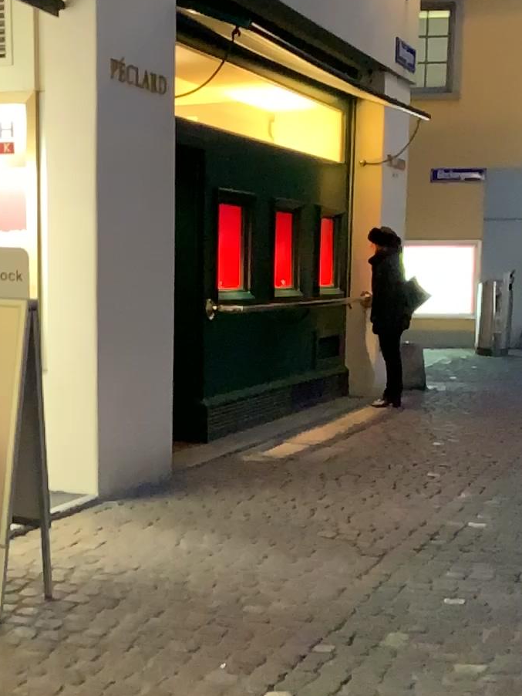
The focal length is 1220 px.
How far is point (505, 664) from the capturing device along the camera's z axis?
12.8ft

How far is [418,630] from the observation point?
430cm

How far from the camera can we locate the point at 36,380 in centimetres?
451

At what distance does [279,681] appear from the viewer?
12.5 ft

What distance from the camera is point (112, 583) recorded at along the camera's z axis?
15.8 feet
